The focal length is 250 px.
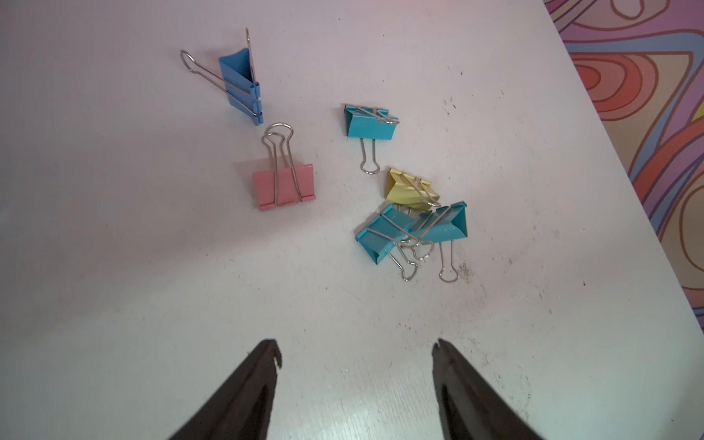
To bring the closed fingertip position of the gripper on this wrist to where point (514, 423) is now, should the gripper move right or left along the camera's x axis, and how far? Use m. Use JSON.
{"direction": "right", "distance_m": 0.038}

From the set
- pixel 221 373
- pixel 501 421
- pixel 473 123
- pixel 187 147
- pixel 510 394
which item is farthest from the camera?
pixel 473 123

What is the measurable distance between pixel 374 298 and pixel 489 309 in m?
0.14

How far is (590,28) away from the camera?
1.483 feet

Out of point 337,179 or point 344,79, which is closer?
point 337,179

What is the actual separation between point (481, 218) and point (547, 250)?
0.355 feet

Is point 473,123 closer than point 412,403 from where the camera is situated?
No

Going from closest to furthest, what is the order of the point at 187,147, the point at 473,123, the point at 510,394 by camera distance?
the point at 187,147, the point at 510,394, the point at 473,123

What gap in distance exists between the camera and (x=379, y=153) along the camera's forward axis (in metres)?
0.27

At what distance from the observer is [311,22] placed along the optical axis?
0.28m

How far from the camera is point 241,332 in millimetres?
196

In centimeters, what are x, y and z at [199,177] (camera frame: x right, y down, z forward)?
(-13.2, -3.1, 21.1)

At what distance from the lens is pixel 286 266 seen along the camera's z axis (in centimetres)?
21.7

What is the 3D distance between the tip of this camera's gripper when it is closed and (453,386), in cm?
3.6

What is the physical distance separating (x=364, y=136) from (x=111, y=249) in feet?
0.76

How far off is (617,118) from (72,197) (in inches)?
30.15

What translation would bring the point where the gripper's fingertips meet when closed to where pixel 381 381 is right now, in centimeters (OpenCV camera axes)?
(2.6, 8.9, 12.6)

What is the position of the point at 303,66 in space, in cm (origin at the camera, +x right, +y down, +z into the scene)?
(-5.3, -15.0, 26.4)

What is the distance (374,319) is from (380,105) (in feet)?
0.71

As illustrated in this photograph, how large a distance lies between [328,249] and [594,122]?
0.50 meters

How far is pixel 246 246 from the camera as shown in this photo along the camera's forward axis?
210 mm

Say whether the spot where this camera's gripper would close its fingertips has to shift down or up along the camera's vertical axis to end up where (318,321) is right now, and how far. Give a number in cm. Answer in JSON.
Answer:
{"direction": "down", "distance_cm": 3.6}

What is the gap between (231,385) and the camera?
0.07 metres

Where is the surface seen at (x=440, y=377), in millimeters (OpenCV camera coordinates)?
(31, 54, 87)

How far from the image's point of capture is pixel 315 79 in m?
0.26

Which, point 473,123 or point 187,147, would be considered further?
point 473,123

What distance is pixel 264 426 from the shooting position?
0.282 feet
